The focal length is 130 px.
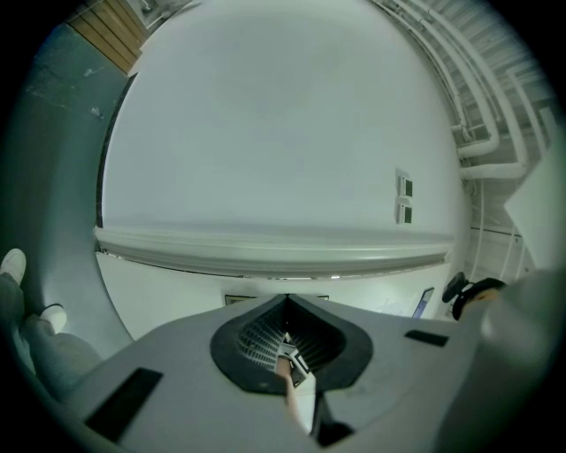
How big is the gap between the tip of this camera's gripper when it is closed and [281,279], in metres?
0.283

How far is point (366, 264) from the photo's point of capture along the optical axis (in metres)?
0.432

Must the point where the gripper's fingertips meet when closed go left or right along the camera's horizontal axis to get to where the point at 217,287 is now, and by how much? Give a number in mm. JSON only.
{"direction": "left", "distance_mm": 208}

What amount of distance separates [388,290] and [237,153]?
2.553 feet

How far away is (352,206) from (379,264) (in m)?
0.254

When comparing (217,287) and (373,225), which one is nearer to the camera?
(217,287)

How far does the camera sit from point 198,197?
362 mm

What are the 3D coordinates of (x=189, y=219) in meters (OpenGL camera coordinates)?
(-0.292, 0.029, -0.366)

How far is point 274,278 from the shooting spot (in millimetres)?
380

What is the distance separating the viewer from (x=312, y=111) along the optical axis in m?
0.360

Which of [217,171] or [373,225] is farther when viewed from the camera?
[373,225]

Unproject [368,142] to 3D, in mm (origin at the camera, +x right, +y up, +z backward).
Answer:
(317, 326, -397)

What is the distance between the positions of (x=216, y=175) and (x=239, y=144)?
0.384 feet

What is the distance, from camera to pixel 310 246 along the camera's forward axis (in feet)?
1.318

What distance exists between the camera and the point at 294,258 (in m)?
0.399

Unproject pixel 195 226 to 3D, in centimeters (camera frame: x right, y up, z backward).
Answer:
(-27.0, 1.0, -37.0)

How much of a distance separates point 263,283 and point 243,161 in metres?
0.366

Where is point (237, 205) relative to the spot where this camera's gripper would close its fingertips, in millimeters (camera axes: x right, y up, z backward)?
(-143, 122, -267)

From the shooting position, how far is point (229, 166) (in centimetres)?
36.0

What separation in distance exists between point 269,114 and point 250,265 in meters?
0.481

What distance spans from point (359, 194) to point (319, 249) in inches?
9.34

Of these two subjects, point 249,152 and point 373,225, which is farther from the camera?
point 373,225

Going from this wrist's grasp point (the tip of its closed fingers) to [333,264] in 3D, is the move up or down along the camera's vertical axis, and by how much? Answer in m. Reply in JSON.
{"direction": "down", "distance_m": 0.061}

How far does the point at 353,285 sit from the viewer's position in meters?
0.425

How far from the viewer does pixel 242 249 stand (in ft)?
1.244
